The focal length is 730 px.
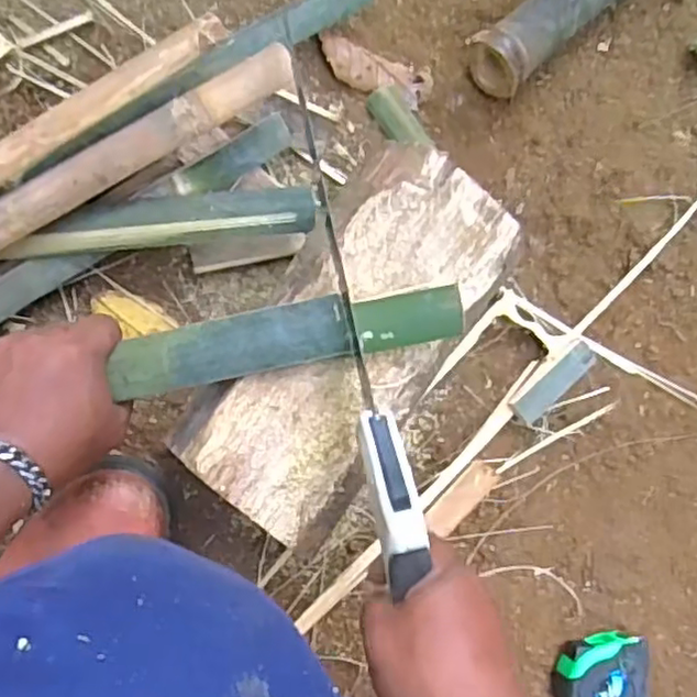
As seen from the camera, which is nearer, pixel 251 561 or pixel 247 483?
pixel 247 483

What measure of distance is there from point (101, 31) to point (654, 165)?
487mm

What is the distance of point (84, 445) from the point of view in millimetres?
418

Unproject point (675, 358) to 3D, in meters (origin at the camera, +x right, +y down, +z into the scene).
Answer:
(0.283, 0.010, 0.658)

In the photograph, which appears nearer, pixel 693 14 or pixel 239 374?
pixel 239 374

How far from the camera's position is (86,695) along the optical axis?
0.150 metres

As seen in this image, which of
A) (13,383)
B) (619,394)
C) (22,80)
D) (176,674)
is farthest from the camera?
(619,394)

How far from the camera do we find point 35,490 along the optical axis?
39.7cm

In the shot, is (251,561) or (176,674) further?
(251,561)

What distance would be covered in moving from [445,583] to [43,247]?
1.203 feet

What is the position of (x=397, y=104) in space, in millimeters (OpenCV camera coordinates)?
(40, -204, 624)

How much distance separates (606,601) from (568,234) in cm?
31.3

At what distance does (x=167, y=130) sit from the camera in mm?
520

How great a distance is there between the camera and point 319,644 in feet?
1.927

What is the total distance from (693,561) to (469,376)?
0.831 feet

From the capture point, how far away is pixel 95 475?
50.1 cm

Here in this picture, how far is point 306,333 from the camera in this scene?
0.446 m

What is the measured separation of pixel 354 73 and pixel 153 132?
0.633ft

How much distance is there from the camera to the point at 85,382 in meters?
0.421

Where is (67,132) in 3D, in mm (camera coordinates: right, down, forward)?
(-196, -151, 498)

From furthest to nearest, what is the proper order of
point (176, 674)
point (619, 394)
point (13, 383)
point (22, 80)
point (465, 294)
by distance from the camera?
point (619, 394) > point (22, 80) > point (465, 294) > point (13, 383) > point (176, 674)

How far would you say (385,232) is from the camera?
0.480m

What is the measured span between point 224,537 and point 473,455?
214 millimetres
